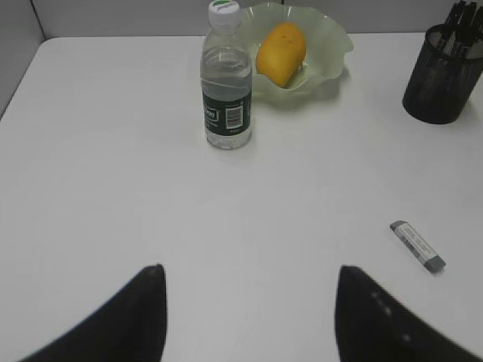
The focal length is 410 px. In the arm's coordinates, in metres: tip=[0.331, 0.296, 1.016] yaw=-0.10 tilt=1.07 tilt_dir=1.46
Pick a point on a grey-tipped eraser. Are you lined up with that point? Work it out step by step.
Grey-tipped eraser: pixel (418, 247)
Spot straight below the gripper: below the picture
Error right in the picture ≈ 0.182 m
Error up in the picture ≈ 0.173 m
Picture right, in the arm's axes = (cos(yaw), sin(yaw)) = (cos(-0.10), sin(-0.10)) = (0.995, -0.100)
Picture up, in the arm's axes = (-sin(yaw), cos(yaw)) = (0.100, 0.995)
Move = error right × picture right + error up × picture up = 0.182 × (0.995, -0.100) + 0.173 × (0.100, 0.995) = (0.198, 0.154) m
Target = tip + move = (0.331, 0.296) + (0.198, 0.154) = (0.529, 0.450) m
Distance to move = √(0.198² + 0.154²) = 0.251 m
Lined up (within 0.02 m)? 0.251 ≥ 0.02, so no
